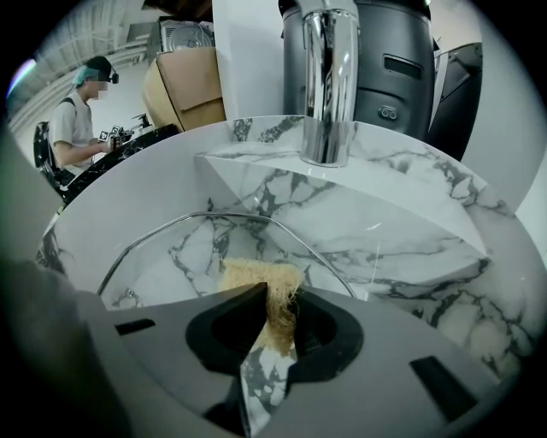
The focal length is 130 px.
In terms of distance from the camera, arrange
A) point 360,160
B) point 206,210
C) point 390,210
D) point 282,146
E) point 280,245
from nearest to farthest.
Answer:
point 390,210
point 360,160
point 282,146
point 280,245
point 206,210

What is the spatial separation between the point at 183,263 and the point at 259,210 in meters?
0.156

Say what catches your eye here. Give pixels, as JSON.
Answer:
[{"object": "chrome faucet", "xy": [330, 78]}]

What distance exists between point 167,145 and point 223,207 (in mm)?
138

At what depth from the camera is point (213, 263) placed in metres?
0.182

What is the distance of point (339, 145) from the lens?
3.81 inches

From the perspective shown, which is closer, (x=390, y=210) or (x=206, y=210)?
(x=390, y=210)

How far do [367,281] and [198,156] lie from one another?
292 millimetres

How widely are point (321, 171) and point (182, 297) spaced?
0.749 ft

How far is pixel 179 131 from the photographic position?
41.0 cm

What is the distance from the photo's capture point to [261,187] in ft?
0.448

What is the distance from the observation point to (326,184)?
92mm

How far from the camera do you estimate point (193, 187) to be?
0.205 meters

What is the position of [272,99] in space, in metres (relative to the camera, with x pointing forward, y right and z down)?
(0.532, -0.013, -0.628)

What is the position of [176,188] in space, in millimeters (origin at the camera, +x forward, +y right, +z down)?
(180, -161, -51)

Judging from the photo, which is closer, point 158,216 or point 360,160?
point 360,160

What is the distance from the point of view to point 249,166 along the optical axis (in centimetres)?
12.7

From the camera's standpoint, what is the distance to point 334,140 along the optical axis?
9.4 cm
